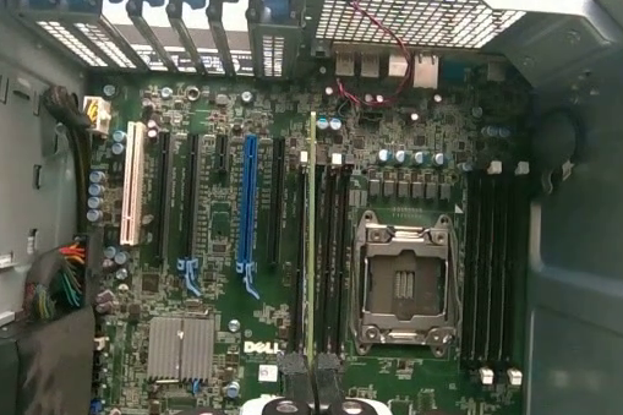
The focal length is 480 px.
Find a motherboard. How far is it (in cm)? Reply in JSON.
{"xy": [402, 213], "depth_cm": 35.1}
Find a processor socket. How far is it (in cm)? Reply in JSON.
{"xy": [404, 280], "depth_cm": 34.7}
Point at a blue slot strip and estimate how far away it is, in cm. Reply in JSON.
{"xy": [244, 266], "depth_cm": 33.6}
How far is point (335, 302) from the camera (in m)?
0.34
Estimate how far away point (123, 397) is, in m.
0.34
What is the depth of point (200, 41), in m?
0.28
